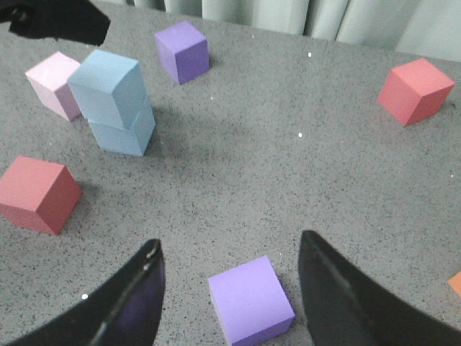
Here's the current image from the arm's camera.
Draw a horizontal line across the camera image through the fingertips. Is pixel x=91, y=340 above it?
No.
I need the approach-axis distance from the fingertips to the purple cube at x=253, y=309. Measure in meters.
0.15 meters.
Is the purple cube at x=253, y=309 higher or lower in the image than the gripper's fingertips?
Lower.
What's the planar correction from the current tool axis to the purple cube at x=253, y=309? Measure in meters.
Right by 0.02 meters, down by 0.16 meters.
